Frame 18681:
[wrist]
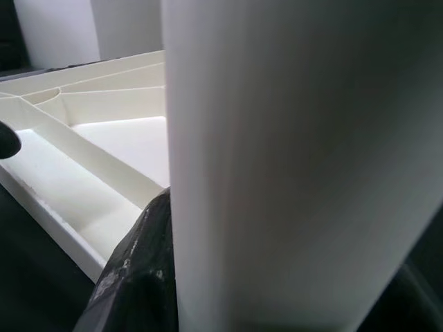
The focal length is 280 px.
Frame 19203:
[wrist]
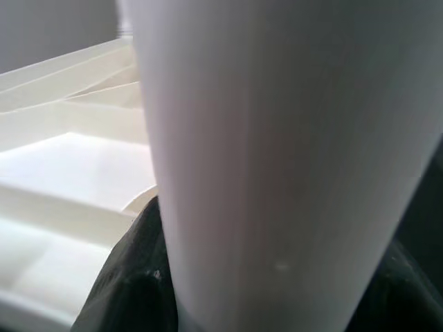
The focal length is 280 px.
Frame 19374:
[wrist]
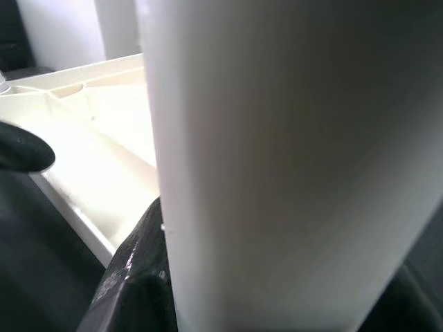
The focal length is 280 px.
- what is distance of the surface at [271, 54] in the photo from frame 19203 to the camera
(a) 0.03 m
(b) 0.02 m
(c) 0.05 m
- (c) 0.05 m
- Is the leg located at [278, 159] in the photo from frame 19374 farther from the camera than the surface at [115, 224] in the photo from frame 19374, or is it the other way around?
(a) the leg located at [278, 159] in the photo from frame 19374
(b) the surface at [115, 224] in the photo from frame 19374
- (b) the surface at [115, 224] in the photo from frame 19374
